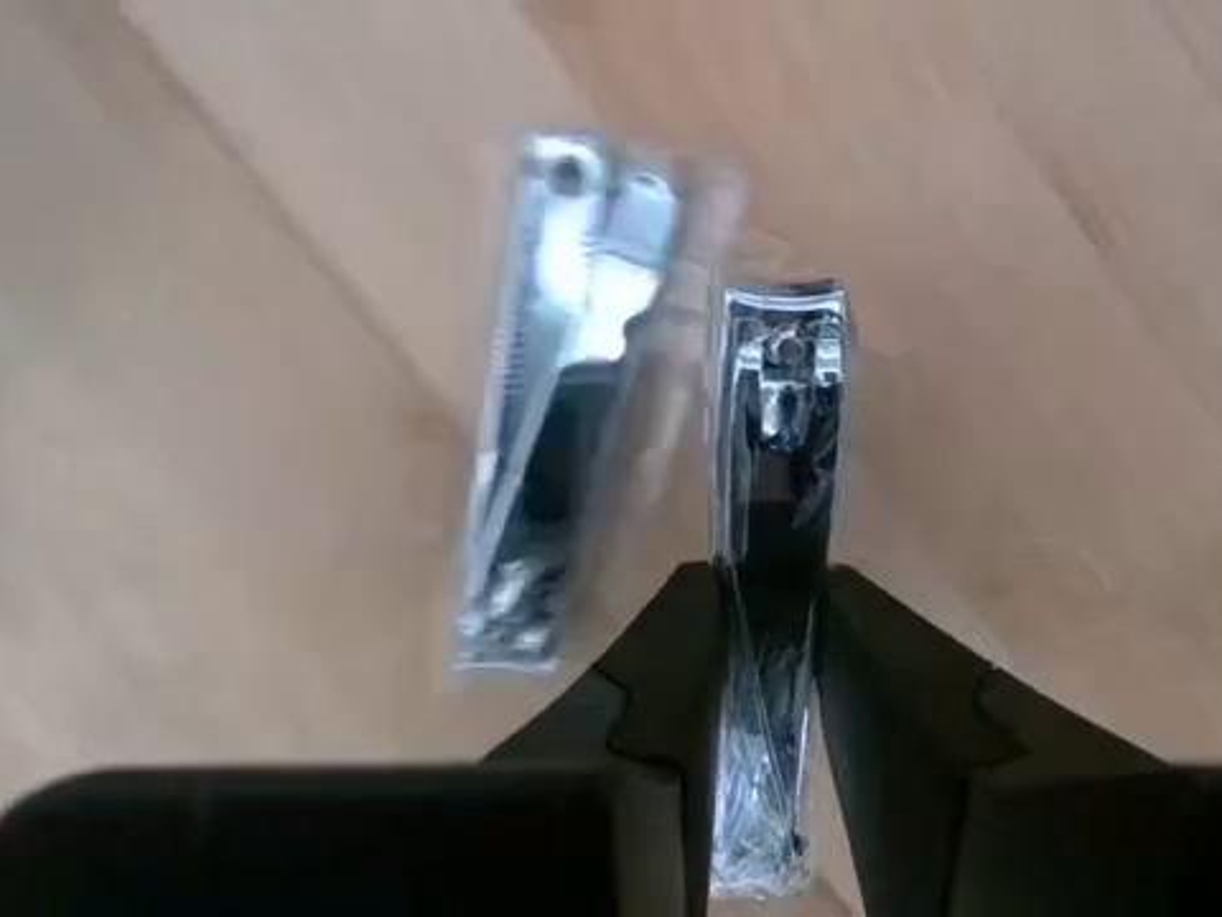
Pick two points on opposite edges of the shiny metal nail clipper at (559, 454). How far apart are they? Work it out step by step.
True size ~ 7.8 cm
Edge pixels: (527, 668), (607, 149)
Size in pixels = sqrt((607 - 527)**2 + (668 - 149)**2) = 525 px
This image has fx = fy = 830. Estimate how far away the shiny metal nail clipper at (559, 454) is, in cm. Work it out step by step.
Depth = focal length * true size / size in pixels = 830 * 7.8 / 525 = 12.3 cm
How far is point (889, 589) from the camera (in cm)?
12.8
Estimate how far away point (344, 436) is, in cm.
12.6
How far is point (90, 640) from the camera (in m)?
0.13
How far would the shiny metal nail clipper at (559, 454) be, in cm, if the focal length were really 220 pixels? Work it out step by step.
Depth = focal length * true size / size in pixels = 220 * 7.8 / 525 = 3.3 cm
